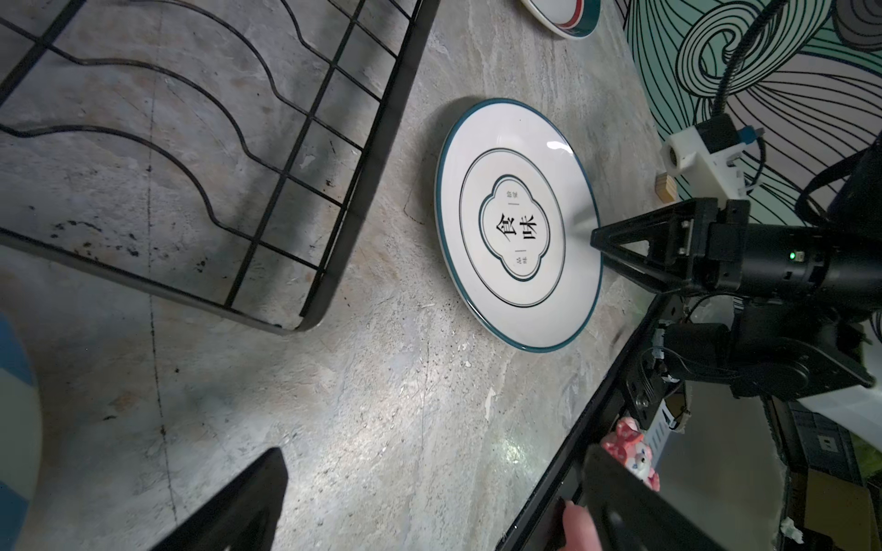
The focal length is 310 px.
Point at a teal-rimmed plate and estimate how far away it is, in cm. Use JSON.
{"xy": [516, 209], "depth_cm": 27.9}
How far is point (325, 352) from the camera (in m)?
0.180
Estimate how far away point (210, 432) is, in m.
0.148
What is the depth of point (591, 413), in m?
0.309
